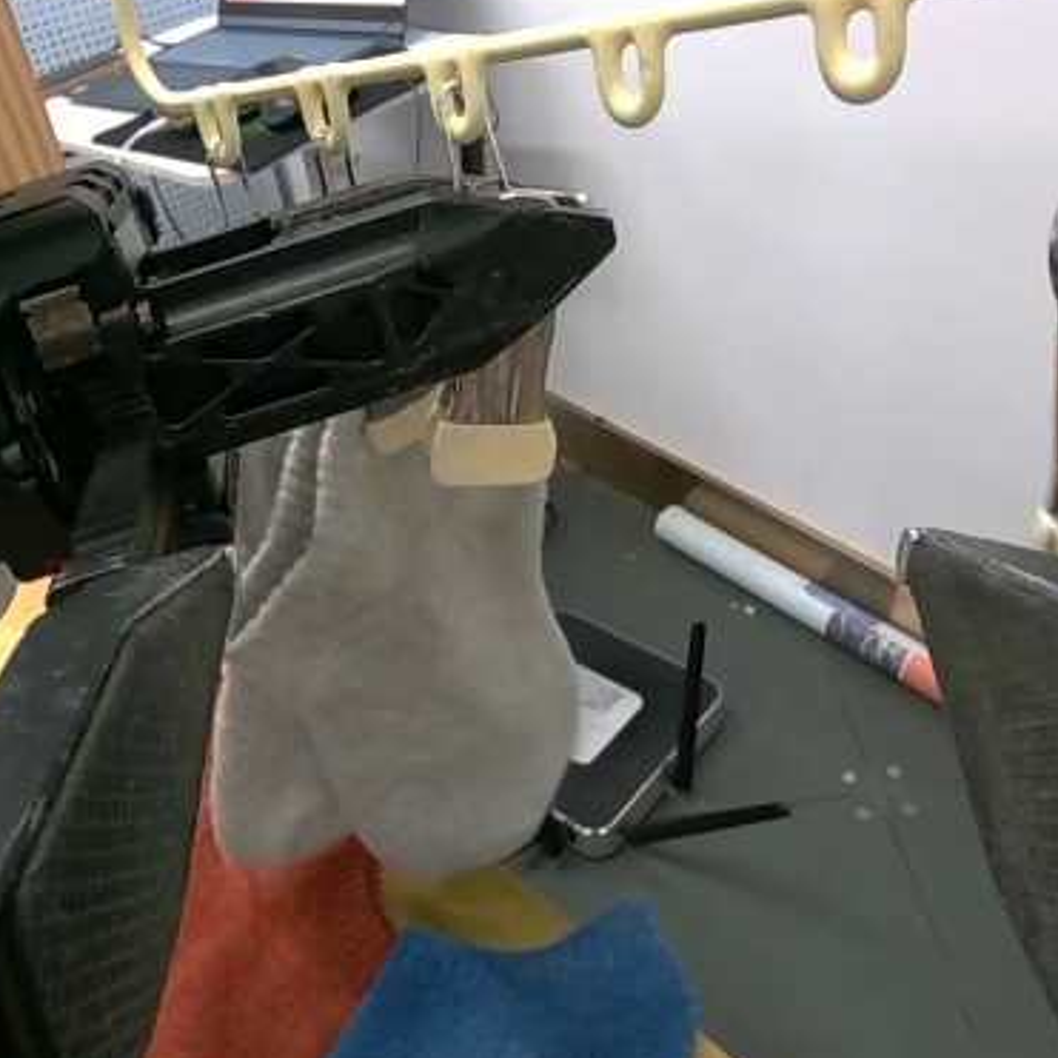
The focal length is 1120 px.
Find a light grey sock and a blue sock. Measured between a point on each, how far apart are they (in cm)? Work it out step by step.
Light grey sock: at (434, 771), depth ≈ 25.7 cm
Blue sock: at (563, 1042), depth ≈ 27.5 cm
Difference across the image ≈ 7.9 cm
Depth difference = 27.5 - 25.7 = 1.8 cm
Distance = √(difference across the image² + depth difference²) = √(7.9² + 1.8²) = 8.1 cm
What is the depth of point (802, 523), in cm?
122.6
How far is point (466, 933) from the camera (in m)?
0.314
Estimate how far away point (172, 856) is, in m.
0.084
